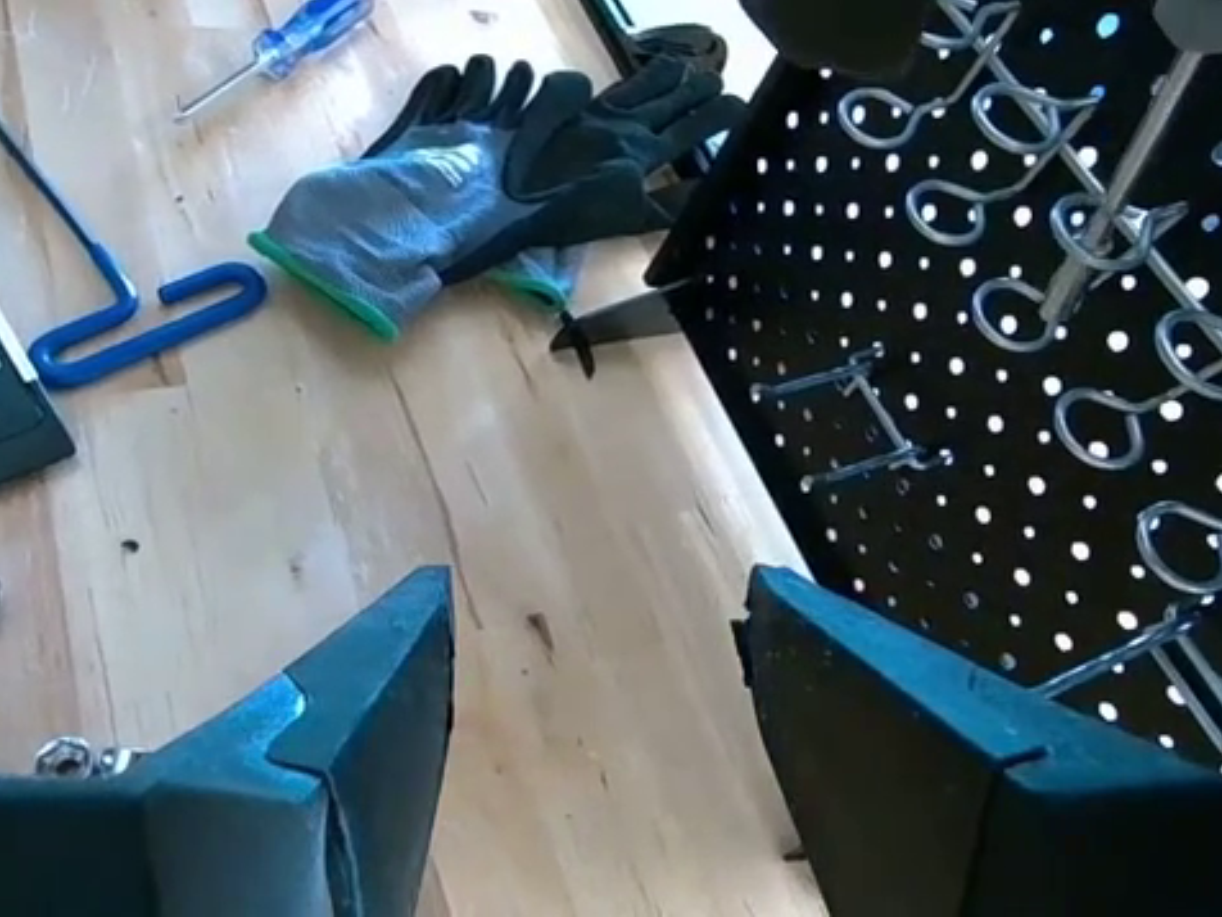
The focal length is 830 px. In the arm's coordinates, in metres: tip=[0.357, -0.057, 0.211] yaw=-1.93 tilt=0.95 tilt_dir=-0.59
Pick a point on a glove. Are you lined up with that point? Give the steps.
Glove: pixel (463, 173)
Where the gripper would land if it went straight down: (363, 829)
Gap right in the picture ≈ 0.013 m
Gap up in the picture ≈ 0.304 m
Picture right, in the arm's axes = (cos(yaw), sin(yaw)) = (cos(-1.93), sin(-1.93)) = (-0.352, -0.936)
Picture up, in the arm's axes = (-sin(yaw), cos(yaw)) = (0.936, -0.352)
Move = gap right × picture right + gap up × picture up = 0.013 × (-0.352, -0.936) + 0.304 × (0.936, -0.352) = (0.280, -0.119) m
New position = tip + move = (0.357, -0.057) + (0.280, -0.119) = (0.637, -0.176) m
Distance to move = √(0.280² + (-0.119)²) = 0.304 m
Lined up (within 0.02 m)? 0.304 ≥ 0.02, so no
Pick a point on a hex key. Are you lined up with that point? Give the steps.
Hex key: pixel (109, 268)
Where the gripper would land if it went straight down: (363, 829)
Gap right in the picture ≈ -0.135 m
Gap up in the picture ≈ 0.215 m
Picture right, in the arm's axes = (cos(yaw), sin(yaw)) = (cos(-1.93), sin(-1.93)) = (-0.352, -0.936)
Picture up, in the arm's axes = (-sin(yaw), cos(yaw)) = (0.936, -0.352)
Move = gap right × picture right + gap up × picture up = -0.135 × (-0.352, -0.936) + 0.215 × (0.936, -0.352) = (0.249, 0.051) m
New position = tip + move = (0.357, -0.057) + (0.249, 0.051) = (0.606, -0.006) m
Distance to move = √(0.249² + 0.051²) = 0.254 m
Lined up (within 0.02 m)? 0.254 ≥ 0.02, so no
